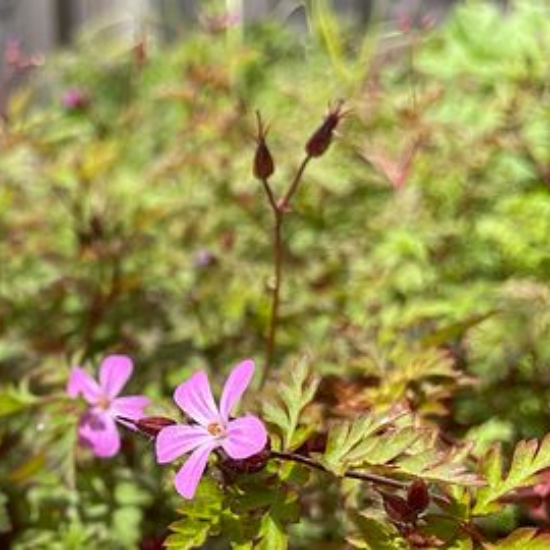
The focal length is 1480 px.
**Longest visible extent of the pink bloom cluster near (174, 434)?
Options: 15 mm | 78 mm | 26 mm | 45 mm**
26 mm

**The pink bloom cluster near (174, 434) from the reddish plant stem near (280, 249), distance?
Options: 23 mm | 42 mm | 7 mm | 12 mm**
42 mm

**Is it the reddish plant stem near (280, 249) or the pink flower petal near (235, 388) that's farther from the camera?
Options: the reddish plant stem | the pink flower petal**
the reddish plant stem

